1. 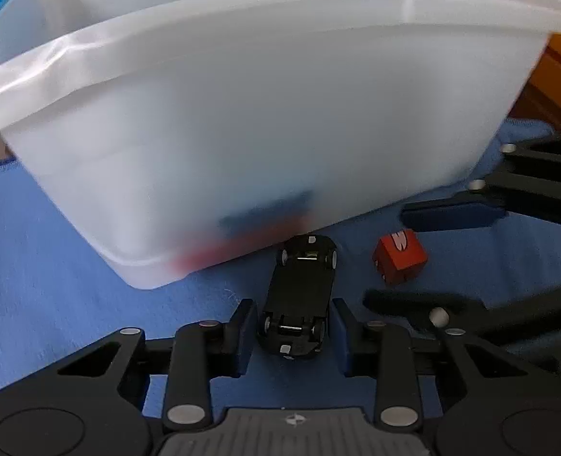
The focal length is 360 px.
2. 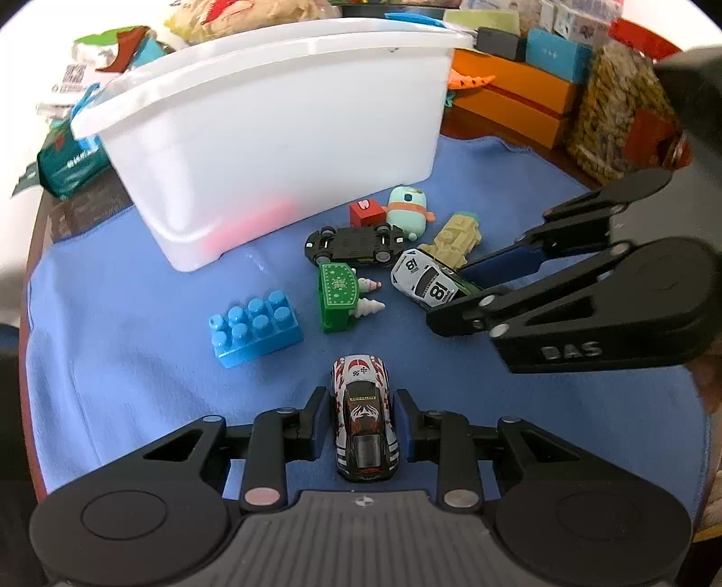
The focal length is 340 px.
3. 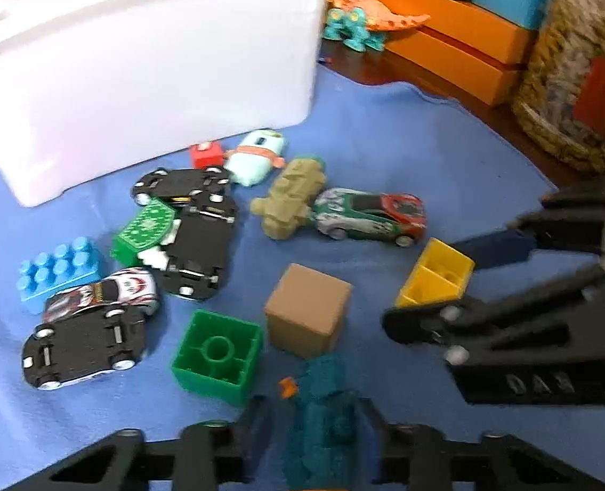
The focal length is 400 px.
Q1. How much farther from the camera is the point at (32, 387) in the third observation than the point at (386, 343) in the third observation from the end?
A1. 2.4 inches

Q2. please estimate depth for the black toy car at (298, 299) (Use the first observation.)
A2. about 6.1 inches

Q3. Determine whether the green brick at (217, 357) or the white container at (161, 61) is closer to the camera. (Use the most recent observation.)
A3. the green brick

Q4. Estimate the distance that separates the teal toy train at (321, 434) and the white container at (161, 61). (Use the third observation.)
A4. about 8.7 inches

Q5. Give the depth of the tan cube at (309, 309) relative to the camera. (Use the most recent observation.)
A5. about 6.2 inches

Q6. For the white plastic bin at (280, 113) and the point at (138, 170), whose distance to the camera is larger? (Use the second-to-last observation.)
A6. the white plastic bin at (280, 113)

